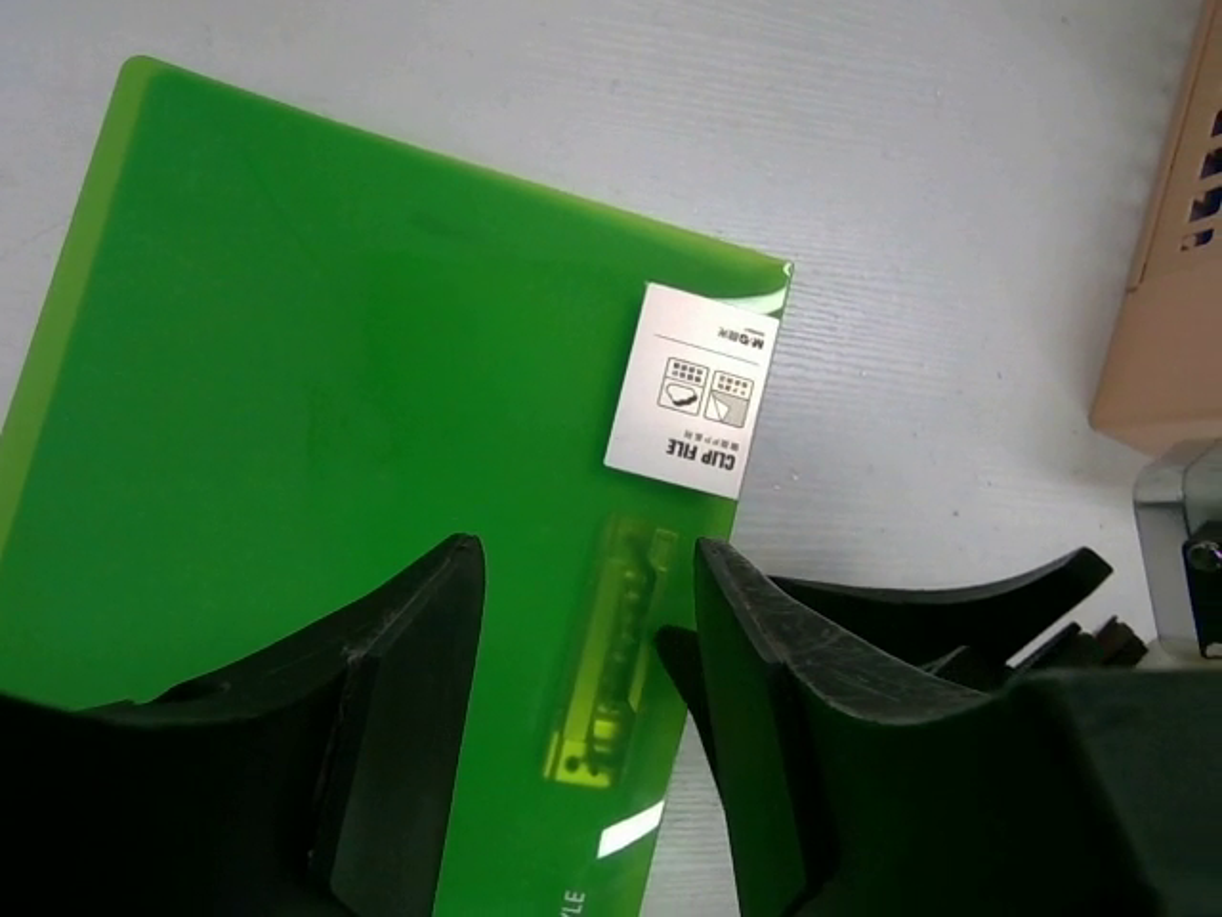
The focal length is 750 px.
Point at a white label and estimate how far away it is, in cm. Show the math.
Position in the image: (701, 352)
Edges: (670, 481), (715, 300)
Apparent size = √((715 - 670)² + (481 - 300)²) = 187 px
Physical size ≈ 7.3 cm
Depth = focal length · physical size / apparent size = 750 · 7.3 / 187 = 29.3 cm
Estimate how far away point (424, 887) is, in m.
0.102
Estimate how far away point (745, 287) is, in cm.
29.5
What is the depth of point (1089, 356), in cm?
33.2
